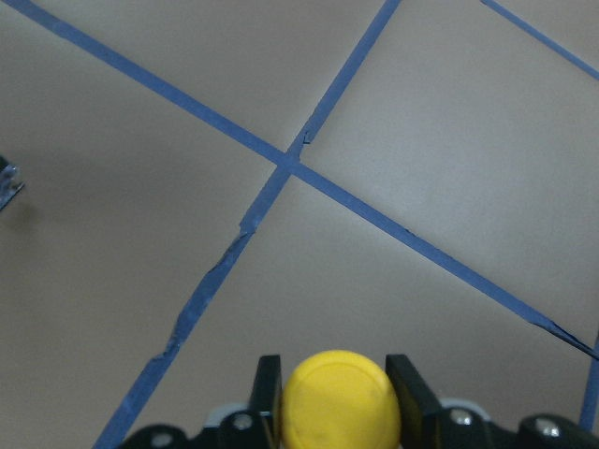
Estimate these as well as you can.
[request] depth check: the spot at (236, 266) vs the spot at (480, 190), which is farther
[reply] spot at (480, 190)
[request] depth check: the spot at (442, 424) vs the spot at (525, 239), which is farther
[reply] spot at (525, 239)
[request] depth check: the spot at (531, 430) vs the spot at (476, 170), which is farther
[reply] spot at (476, 170)
[request] Could you estimate how far the spot at (531, 253) is from the camera (millimeters)?
[reply] 310
